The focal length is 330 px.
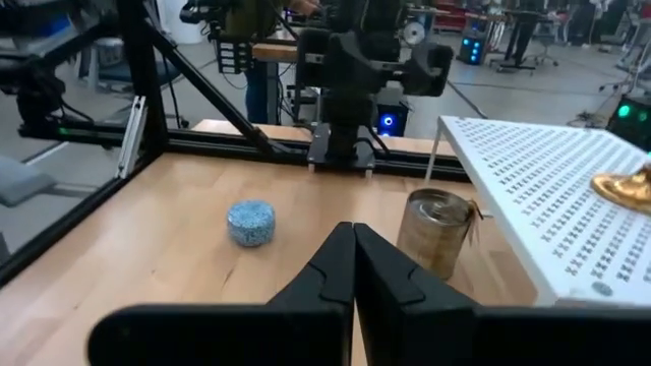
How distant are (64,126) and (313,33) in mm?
603

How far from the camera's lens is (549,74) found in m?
5.20

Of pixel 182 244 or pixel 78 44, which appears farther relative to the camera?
pixel 78 44

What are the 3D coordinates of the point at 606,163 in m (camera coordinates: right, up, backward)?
(0.307, 0.021, -0.354)

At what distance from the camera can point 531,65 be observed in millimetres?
5532

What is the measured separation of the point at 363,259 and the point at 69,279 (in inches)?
16.39

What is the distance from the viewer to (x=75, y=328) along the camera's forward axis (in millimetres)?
314

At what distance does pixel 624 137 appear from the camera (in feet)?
9.50

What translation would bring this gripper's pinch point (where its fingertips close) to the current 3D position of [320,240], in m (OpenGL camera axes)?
(-0.014, -0.060, -0.339)

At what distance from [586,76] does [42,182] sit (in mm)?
6736

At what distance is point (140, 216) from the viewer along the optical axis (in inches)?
18.50

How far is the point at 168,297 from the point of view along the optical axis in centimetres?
35.3

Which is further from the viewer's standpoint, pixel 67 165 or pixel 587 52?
pixel 587 52

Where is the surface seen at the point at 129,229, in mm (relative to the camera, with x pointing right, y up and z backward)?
(-263, -63, -445)

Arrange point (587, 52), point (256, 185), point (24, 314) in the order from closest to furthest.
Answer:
point (24, 314) → point (256, 185) → point (587, 52)

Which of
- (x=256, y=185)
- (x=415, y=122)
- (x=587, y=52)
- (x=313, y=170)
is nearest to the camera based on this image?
(x=256, y=185)

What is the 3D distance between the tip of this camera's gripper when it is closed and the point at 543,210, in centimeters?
22.5

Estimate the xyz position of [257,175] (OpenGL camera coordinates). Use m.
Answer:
(-0.117, 0.013, -0.589)

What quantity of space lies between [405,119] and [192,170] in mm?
1895

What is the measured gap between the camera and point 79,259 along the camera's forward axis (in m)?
0.39

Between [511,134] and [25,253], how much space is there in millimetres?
608

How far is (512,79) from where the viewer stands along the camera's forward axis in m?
4.96

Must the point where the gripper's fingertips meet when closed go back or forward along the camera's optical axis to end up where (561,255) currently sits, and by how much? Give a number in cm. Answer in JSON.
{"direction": "forward", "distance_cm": 10.8}

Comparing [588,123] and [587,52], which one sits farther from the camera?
[587,52]

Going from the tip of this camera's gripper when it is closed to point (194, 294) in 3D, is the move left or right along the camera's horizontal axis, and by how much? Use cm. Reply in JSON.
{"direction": "left", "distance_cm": 15.1}

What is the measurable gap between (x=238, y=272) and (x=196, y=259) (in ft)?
0.19

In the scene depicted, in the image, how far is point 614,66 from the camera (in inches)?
193.84
